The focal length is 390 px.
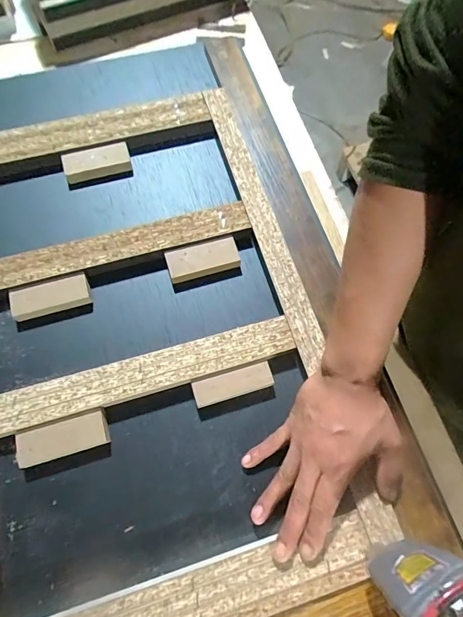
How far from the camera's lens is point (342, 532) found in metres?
0.337

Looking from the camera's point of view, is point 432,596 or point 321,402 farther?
point 321,402

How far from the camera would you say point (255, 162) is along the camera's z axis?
48.2 centimetres

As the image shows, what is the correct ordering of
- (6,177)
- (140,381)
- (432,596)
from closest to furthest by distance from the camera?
(432,596)
(140,381)
(6,177)

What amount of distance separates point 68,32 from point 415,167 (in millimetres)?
574

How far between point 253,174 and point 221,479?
0.346m

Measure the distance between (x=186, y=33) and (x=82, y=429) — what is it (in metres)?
0.601

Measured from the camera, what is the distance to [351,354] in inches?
12.71

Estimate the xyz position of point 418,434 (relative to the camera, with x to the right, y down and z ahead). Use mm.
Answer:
(197, 134, 408)

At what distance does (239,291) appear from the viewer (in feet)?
1.466

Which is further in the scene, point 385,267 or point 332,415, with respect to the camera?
point 332,415

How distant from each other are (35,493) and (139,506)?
97 millimetres

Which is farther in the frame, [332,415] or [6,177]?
[6,177]

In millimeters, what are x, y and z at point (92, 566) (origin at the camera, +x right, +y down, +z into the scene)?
(-122, 227, 340)

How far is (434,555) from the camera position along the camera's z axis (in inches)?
9.55

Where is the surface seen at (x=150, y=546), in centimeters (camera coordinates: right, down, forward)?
(-7.3, 21.4, 34.7)

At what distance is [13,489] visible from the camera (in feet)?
1.177

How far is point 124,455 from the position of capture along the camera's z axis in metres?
0.377

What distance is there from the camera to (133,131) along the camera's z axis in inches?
19.29

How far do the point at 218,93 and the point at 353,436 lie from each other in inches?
17.95

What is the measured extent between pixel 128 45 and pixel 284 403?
22.52 inches

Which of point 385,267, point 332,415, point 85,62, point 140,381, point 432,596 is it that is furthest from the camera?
point 85,62

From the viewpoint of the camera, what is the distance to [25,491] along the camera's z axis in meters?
0.359
